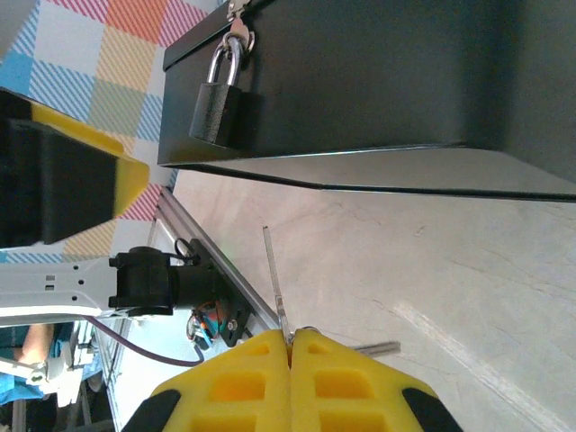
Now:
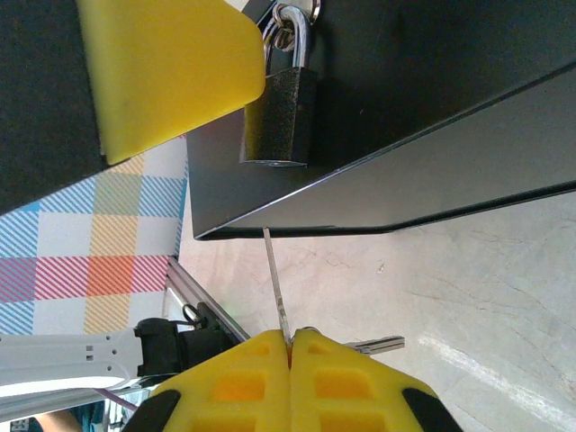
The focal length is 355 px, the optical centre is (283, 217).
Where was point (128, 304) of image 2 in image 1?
[113, 229]
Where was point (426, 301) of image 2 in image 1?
[469, 273]
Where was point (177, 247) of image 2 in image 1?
[173, 179]
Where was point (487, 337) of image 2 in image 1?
[538, 320]
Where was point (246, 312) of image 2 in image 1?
[246, 256]
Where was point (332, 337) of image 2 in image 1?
[346, 295]
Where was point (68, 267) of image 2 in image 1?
hidden
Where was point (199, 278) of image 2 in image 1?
[195, 213]
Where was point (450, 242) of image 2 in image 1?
[514, 213]
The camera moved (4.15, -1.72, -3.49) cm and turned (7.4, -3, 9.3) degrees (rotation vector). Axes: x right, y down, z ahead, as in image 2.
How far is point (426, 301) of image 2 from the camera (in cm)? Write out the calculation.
In image 1: (469, 273)
Lens distortion: small
Without the rotation = (469, 273) rotated by (-7.4, 3, -9.3) degrees = (509, 289)
Parallax in x = 509 - 426 = 83 px
Pixels from centre = 509 - 283 = 226 px
Depth = (focal length * move right - pixels from centre * move ahead) / parallax = (355 * 4.15 - 226 * (-3.49)) / 83 = (1473.25 - (-788.74)) / 83 = 2261.99 / 83 = 27.3 cm
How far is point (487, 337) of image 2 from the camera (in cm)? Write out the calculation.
In image 1: (538, 320)
Lens distortion: small
Without the rotation = (538, 320) rotated by (-7.4, 3, -9.3) degrees = (597, 329)
Parallax in x = 597 - 487 = 110 px
Pixels from centre = 597 - 283 = 314 px
Depth = (focal length * move right - pixels from centre * move ahead) / parallax = (355 * 4.15 - 314 * (-3.49)) / 110 = (1473.25 - (-1095.86)) / 110 = 2569.11 / 110 = 23.4 cm
